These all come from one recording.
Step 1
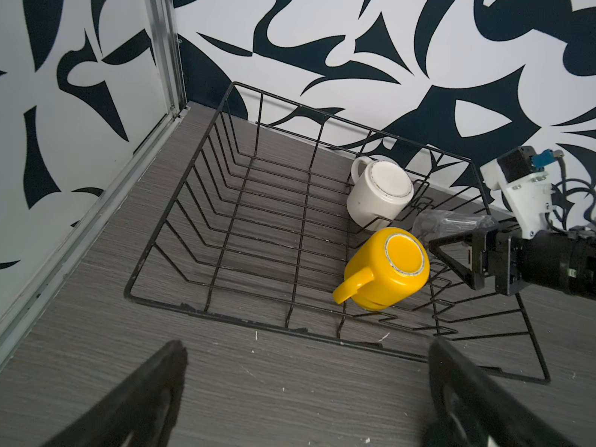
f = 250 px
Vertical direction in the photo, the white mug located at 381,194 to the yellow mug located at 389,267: down.
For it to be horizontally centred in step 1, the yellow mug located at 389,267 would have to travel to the left.
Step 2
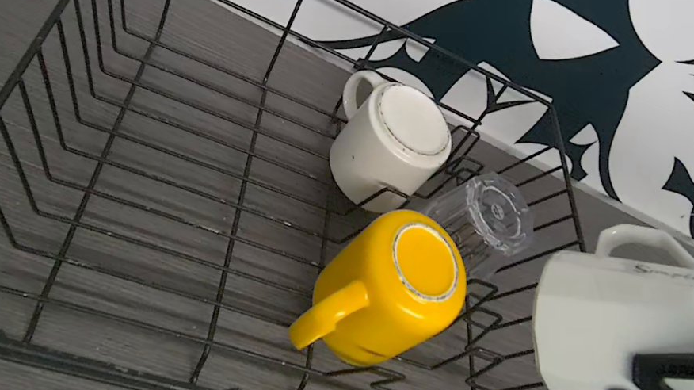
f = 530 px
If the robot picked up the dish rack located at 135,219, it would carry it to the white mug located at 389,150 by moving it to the right in the frame.
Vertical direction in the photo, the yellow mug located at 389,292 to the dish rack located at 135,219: up.
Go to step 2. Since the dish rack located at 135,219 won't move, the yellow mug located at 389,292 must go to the left in the image to meet it.
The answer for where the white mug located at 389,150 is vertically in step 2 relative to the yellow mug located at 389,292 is up.
